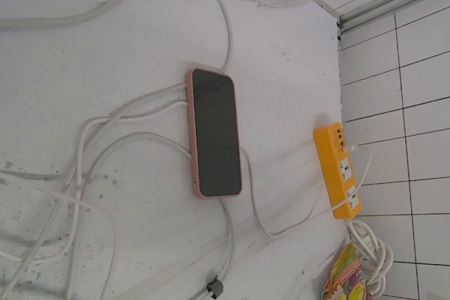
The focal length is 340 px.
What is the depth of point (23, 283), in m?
0.274
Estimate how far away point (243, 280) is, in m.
0.445
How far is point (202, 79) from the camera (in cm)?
41.8
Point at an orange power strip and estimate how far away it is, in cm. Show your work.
Location: (330, 139)
Endpoints: (326, 126), (350, 218)
Span in pixels = √((350 - 326)² + (218 - 126)²) = 95 px
True span ≈ 15.4 cm
Distance = focal length · true span / span in pixels = 340 · 15.4 / 95 = 55.1 cm
